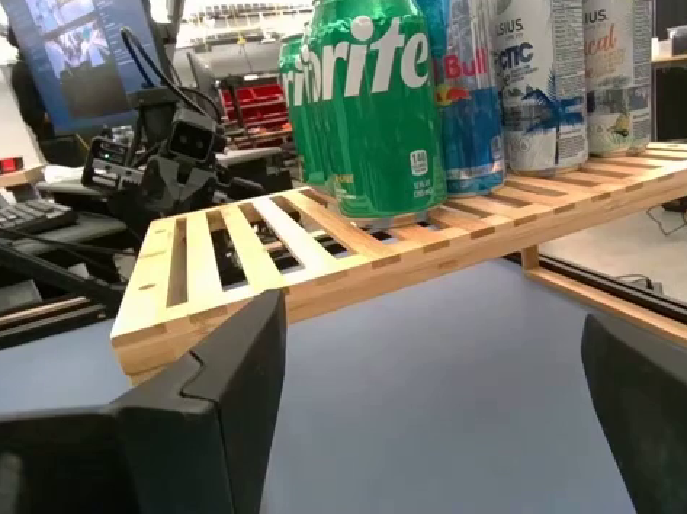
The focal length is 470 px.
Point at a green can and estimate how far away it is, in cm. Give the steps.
Location: (365, 55)
Edges: (317, 111), (433, 97)
Apparent size = √((433 - 317)² + (111 - 97)²) = 117 px
Real size ≈ 6.4 cm
Depth = focal length × real size / apparent size = 470 × 6.4 / 117 = 25.7 cm
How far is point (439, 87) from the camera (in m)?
0.29
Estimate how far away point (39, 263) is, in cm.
63.2
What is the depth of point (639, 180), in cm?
29.1
